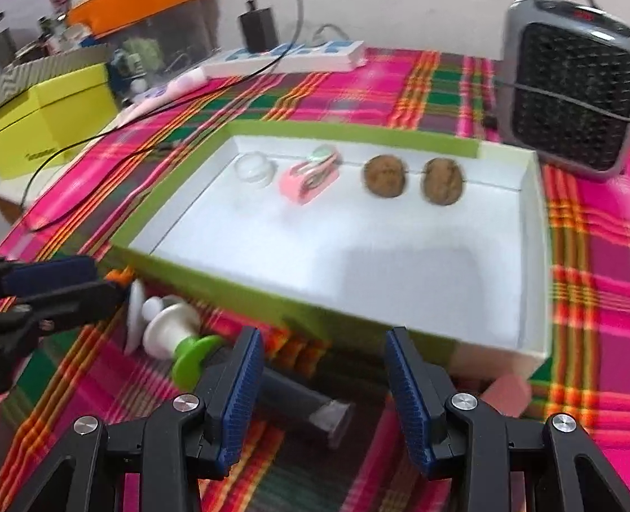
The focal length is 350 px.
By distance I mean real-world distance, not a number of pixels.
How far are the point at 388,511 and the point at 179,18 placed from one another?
719 millimetres

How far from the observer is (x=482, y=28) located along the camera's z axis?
0.417m

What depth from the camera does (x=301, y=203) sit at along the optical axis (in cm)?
23.5

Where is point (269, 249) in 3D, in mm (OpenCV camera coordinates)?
(-28, -4, 215)

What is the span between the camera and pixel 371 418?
14.0cm

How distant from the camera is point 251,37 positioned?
1.415ft

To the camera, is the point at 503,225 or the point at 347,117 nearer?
the point at 503,225

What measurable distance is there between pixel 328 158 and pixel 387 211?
5.6 cm

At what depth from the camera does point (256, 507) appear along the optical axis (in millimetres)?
119

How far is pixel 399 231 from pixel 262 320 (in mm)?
97

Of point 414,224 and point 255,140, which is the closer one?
point 414,224

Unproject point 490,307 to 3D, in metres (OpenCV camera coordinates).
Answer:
(0.091, 0.027, 0.162)

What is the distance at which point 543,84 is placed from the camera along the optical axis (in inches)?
7.17

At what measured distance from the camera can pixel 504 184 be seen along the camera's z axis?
0.212 metres

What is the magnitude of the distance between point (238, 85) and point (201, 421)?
0.458 metres

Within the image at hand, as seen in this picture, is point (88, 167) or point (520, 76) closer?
point (520, 76)

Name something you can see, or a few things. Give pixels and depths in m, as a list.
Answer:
- dark cylinder (306, 405): 0.125 m

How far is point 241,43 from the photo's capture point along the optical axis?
24.00 inches
